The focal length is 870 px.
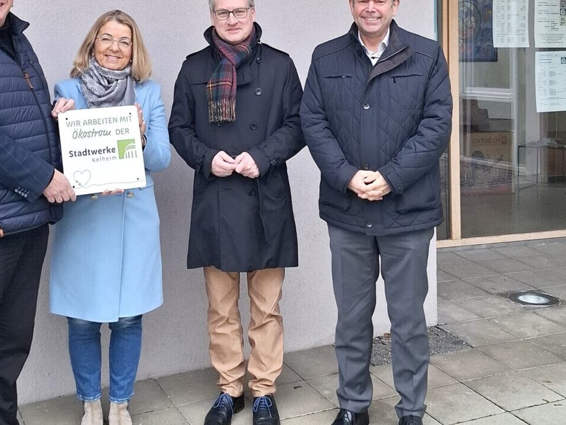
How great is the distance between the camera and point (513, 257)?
727 cm

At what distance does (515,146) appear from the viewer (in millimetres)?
7880

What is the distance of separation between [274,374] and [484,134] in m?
4.38

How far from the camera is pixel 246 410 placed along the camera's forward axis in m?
4.11

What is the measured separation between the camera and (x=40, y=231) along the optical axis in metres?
3.43

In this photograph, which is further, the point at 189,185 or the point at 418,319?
the point at 189,185

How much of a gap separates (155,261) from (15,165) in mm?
888

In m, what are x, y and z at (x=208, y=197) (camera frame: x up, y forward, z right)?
(0.07, 3.84, -0.33)

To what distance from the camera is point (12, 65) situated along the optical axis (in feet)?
10.5

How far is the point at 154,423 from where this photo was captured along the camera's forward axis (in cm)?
397

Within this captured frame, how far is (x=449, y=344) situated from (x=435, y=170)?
1.67m

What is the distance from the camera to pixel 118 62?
3.55 m

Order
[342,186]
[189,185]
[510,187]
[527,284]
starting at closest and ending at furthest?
[342,186], [189,185], [527,284], [510,187]

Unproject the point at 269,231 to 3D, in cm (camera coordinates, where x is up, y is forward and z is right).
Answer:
(-8, 383, -6)

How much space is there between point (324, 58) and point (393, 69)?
31cm

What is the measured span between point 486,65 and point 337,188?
4.40 metres

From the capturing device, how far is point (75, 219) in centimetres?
360

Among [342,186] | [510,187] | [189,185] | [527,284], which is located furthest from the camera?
[510,187]

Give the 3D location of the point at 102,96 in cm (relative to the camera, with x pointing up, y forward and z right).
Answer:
(47, 350, -74)

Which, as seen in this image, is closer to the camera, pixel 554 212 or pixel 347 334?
pixel 347 334

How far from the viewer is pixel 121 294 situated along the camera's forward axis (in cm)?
363

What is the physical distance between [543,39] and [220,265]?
5056 millimetres

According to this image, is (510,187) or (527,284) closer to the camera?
(527,284)
